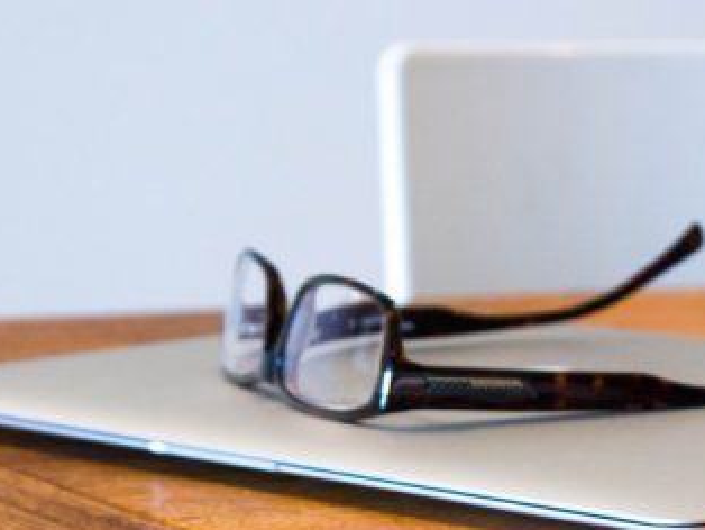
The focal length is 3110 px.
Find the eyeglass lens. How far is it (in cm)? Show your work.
Pixel: (335, 346)
Edge pixels: (331, 407), (340, 284)
Apparent size = sqrt((340 - 331)^2 + (407 - 284)^2) = 123 px
True size: about 3.3 cm
Distance from the camera = focal length * true size / apparent size = 3110 * 3.3 / 123 = 83.4 cm
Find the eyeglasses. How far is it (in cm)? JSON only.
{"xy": [382, 378], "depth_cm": 78.5}
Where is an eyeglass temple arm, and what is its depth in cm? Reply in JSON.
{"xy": [605, 382], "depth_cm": 79.6}
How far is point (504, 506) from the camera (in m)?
0.724
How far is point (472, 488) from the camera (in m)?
0.730
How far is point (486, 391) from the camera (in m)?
0.782
